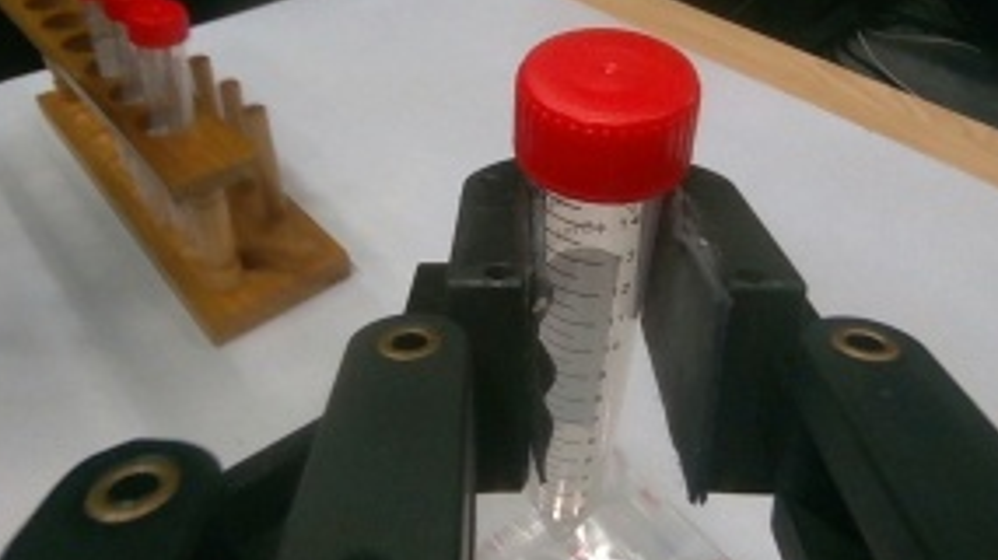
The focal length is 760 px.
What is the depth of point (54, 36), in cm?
35.5
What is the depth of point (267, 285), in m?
0.329
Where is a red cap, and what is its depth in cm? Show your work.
Position in the image: (607, 82)
Opposite edges: (607, 29), (607, 201)
Apparent span = 201 - 29 = 172 px
Real span ≈ 1.8 cm
Distance = focal length * real span / apparent span = 760 * 1.8 / 172 = 8.0 cm
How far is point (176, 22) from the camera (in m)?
0.273
